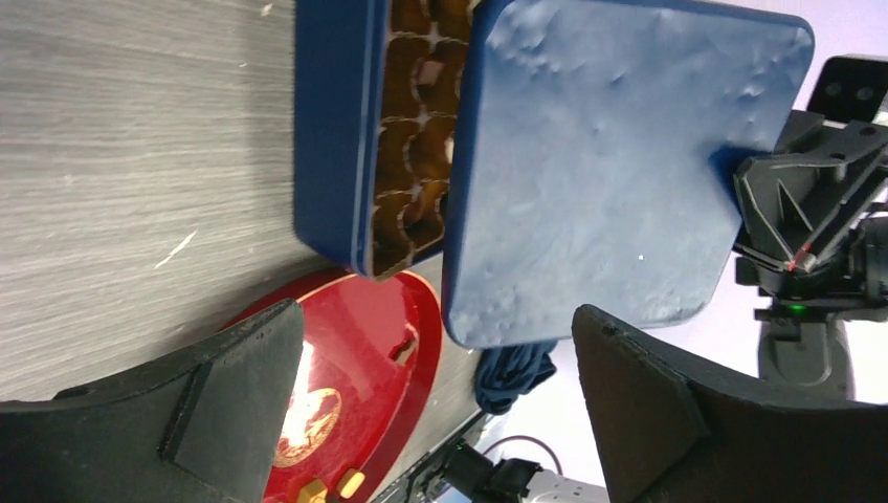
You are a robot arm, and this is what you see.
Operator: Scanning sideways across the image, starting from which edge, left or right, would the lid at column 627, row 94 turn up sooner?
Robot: Right
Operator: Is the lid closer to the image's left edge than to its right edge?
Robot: No
